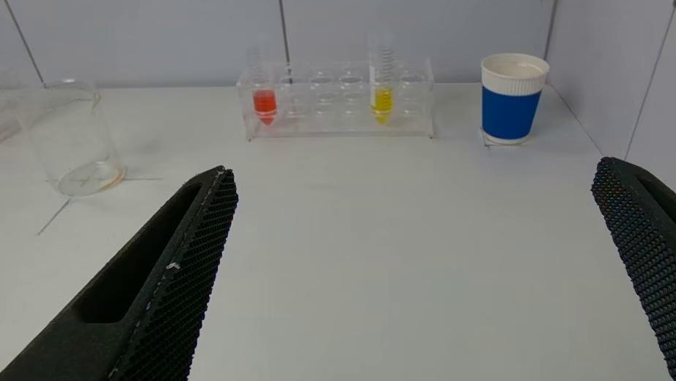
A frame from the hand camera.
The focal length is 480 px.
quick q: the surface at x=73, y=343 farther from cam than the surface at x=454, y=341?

No.

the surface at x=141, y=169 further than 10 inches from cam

Yes.

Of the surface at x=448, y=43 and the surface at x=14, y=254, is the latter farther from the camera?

No.

